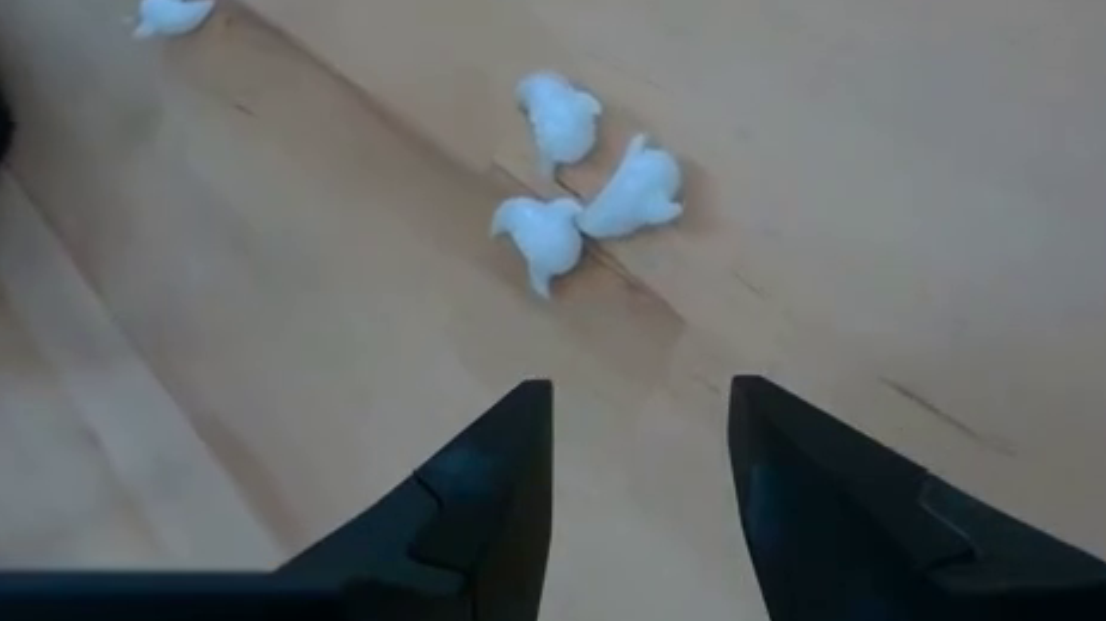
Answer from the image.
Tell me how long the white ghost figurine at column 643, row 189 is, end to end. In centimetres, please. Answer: 2 centimetres
